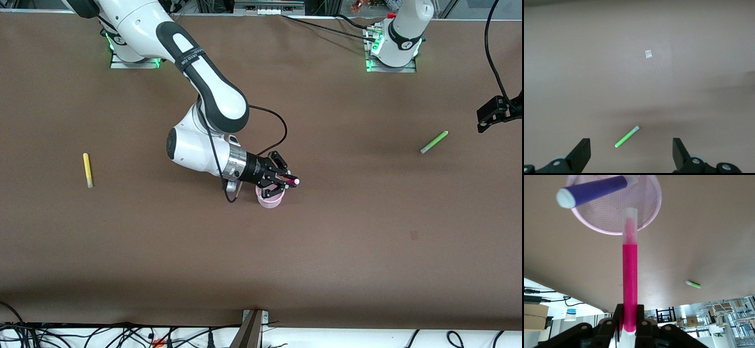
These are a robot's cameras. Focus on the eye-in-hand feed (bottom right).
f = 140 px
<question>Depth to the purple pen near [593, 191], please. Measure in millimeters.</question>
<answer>Looks like 126 mm.</answer>
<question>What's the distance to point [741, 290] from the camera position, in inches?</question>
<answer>Around 36.2 in.</answer>
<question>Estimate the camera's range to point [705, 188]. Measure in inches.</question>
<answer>9.3 in, roughly.</answer>
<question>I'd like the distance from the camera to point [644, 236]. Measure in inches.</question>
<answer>It's roughly 13.2 in from the lens.</answer>
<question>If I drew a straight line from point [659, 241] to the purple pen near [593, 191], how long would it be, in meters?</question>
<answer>approx 0.250 m</answer>
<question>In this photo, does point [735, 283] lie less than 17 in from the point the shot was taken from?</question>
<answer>No</answer>
